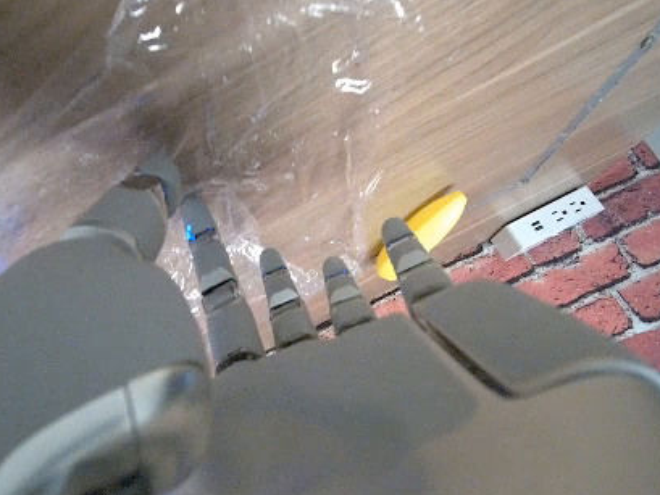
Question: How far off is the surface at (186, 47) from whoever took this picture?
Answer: The surface at (186, 47) has a depth from the camera of 10.8 cm.

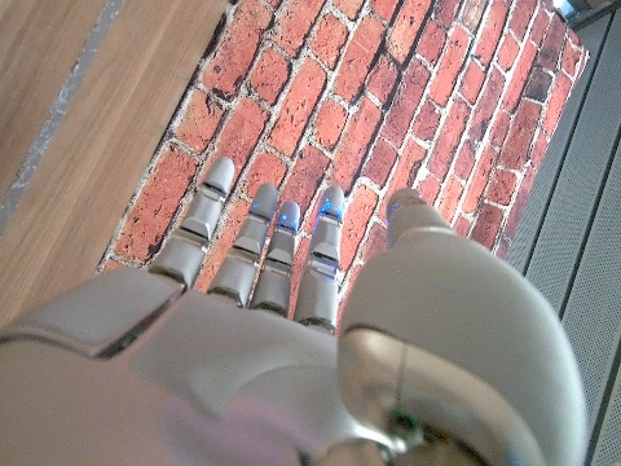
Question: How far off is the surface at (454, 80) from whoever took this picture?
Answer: The surface at (454, 80) has a depth from the camera of 70.3 cm.

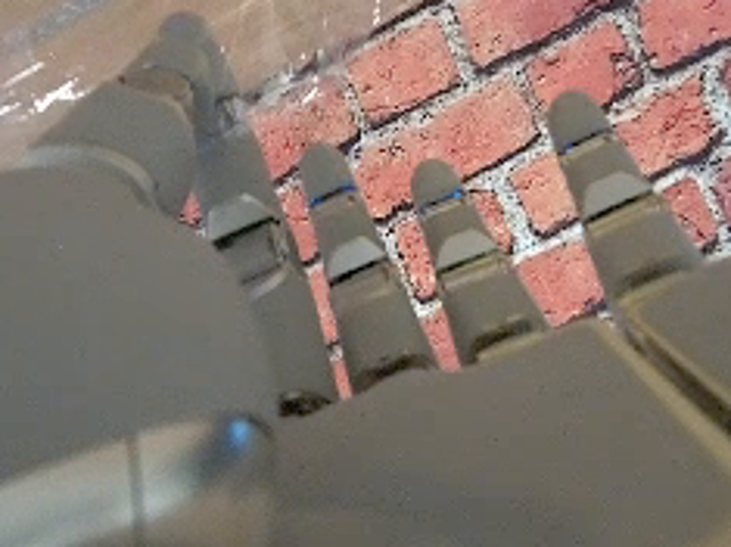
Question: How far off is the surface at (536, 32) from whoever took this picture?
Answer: The surface at (536, 32) has a depth from the camera of 58.2 cm.

